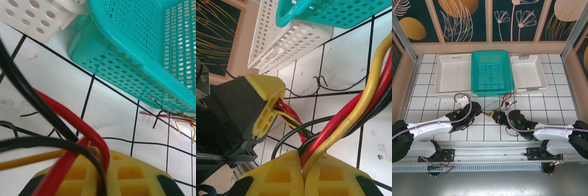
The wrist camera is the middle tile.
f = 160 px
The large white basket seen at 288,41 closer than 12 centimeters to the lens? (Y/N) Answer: N
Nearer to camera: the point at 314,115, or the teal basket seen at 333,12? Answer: teal basket seen at 333,12
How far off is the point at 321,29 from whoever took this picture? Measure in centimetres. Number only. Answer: 26.4
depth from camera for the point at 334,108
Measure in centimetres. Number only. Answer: 23.8
